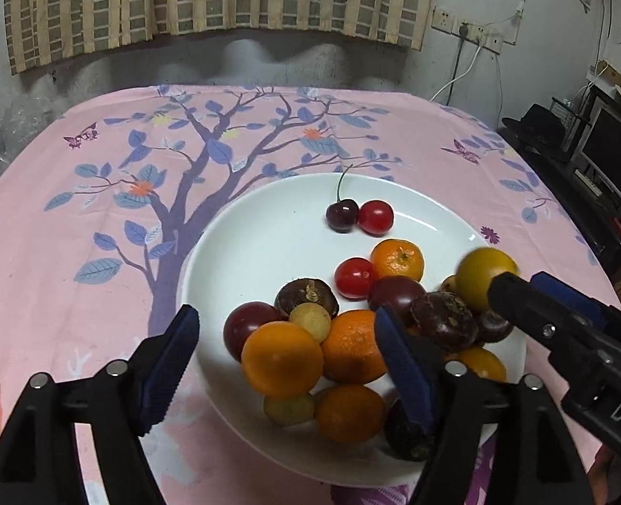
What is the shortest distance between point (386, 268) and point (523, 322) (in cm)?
11.9

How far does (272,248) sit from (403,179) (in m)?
0.199

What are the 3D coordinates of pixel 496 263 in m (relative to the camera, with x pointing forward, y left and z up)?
(0.142, -0.105, -0.008)

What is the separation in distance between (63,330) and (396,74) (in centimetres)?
109.4

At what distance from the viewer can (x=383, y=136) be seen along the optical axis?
0.408 metres

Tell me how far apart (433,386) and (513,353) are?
6.29 inches

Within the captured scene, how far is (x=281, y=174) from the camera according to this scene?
0.313 m

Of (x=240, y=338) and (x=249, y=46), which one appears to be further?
(x=249, y=46)

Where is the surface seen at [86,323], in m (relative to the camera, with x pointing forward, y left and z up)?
(0.170, 0.167, -0.057)

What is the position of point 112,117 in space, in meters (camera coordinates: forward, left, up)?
(0.361, 0.321, 0.219)

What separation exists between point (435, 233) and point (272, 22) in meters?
0.738

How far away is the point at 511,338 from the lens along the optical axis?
0.181 metres

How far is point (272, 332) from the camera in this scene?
0.126 meters

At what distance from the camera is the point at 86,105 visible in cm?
38.6

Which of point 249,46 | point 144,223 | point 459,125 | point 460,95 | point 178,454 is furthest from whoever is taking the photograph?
point 460,95

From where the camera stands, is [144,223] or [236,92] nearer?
[144,223]

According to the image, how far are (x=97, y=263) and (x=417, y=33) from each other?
92.6cm

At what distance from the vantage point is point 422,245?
0.854ft

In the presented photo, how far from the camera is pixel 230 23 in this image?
61.6 centimetres

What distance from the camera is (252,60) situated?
2.523 ft

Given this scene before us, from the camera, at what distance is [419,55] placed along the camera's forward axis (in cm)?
80.6

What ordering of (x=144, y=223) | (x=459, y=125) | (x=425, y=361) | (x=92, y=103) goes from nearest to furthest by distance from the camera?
(x=425, y=361) < (x=144, y=223) < (x=92, y=103) < (x=459, y=125)

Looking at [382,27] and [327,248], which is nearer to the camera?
[327,248]
